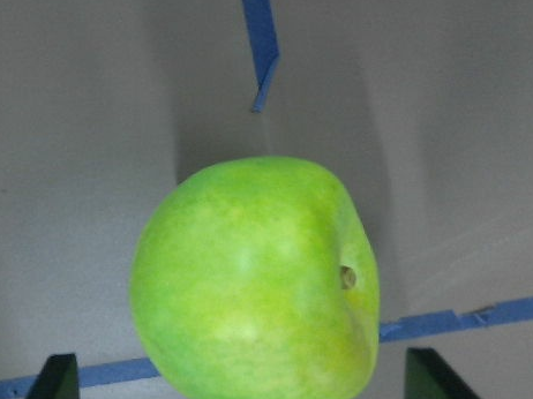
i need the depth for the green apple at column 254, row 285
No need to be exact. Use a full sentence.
From the viewpoint of this photo, the green apple at column 254, row 285 is 15 centimeters away.

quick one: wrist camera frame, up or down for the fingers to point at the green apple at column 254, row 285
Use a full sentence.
To point straight at the green apple at column 254, row 285, the robot's hand shifts in its camera picture up.

